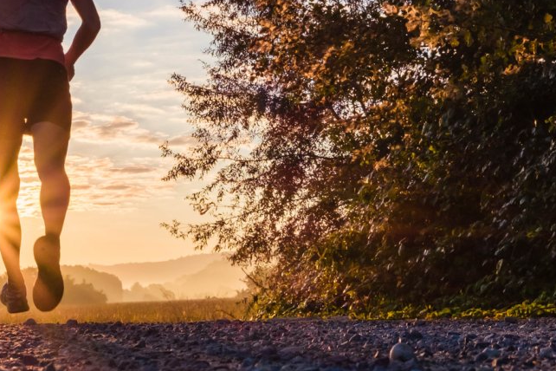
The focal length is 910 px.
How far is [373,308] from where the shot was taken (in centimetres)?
1116

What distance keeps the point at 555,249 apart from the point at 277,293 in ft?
22.9

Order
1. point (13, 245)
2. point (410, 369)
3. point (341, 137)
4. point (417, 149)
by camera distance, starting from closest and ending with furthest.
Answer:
1. point (410, 369)
2. point (13, 245)
3. point (417, 149)
4. point (341, 137)

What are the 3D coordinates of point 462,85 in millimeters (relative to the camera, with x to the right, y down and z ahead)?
(2192, -1195, 10922)

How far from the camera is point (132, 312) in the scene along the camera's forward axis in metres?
10.1

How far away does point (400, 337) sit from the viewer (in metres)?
5.30

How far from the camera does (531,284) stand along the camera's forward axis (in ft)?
32.6

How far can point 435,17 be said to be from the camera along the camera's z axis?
10518mm

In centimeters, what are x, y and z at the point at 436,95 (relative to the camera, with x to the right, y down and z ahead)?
(189, -107, 1094)

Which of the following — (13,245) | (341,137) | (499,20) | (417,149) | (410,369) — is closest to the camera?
(410,369)

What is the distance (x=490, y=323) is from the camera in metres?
7.35

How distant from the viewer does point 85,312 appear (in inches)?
654

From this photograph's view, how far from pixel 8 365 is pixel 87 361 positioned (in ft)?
1.15

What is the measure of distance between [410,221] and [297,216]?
281 inches

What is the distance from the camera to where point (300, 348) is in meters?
4.71

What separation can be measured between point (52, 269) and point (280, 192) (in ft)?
43.2

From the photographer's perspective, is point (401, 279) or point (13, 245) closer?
point (13, 245)

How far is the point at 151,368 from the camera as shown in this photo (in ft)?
12.7

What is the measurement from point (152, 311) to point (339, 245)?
2.67 metres

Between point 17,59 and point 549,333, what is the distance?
382cm

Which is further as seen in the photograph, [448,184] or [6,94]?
[448,184]

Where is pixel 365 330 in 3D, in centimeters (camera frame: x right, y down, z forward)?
(56, 94, 607)

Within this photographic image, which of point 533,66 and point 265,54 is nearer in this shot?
point 533,66
